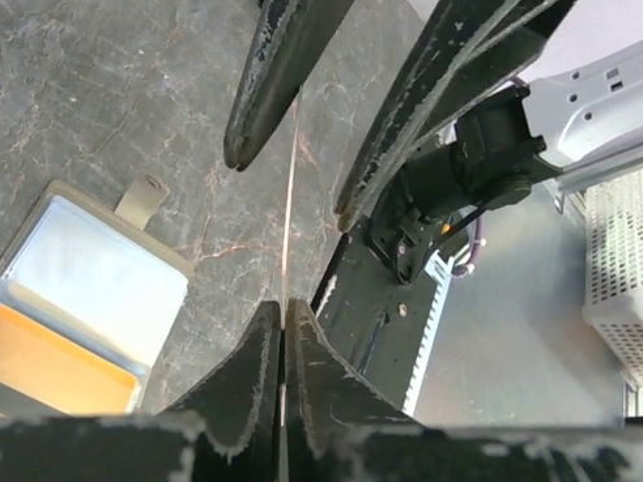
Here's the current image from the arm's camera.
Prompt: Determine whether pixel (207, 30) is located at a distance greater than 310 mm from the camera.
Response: yes

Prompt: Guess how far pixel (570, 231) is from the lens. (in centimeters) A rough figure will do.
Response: 84

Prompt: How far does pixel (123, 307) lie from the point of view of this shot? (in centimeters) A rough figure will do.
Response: 32

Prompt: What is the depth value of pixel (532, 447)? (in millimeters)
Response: 33

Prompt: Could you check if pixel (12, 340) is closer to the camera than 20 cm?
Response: no

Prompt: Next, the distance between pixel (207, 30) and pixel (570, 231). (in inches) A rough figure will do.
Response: 24

